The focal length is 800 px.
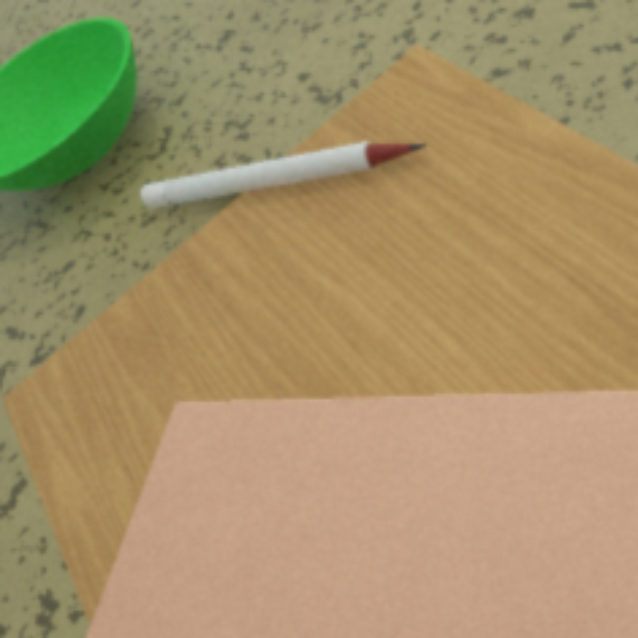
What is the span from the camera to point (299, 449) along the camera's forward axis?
19.4 cm

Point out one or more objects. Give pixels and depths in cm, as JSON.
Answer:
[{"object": "bowl", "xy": [44, 109], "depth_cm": 42.4}, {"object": "pen", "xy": [275, 172], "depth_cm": 30.3}]

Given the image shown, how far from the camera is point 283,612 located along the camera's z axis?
0.564 feet

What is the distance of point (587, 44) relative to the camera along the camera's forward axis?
0.27 metres

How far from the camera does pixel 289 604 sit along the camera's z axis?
172 millimetres
